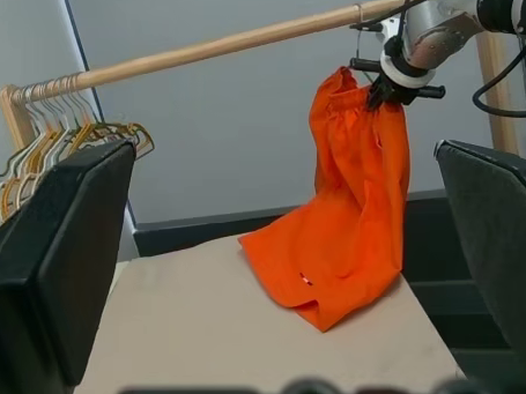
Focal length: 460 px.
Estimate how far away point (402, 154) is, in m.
0.546
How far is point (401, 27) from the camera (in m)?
0.506
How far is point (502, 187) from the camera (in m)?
0.080
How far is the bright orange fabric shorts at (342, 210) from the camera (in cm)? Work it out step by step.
True size ≈ 26.8 cm
Opposite edges: (292, 307), (398, 105)
Apparent size = √((398 - 292)² + (307 - 105)²) = 228 px
Distance from the camera = focal length · true size / apparent size = 460 · 26.8 / 228 = 54.1 cm
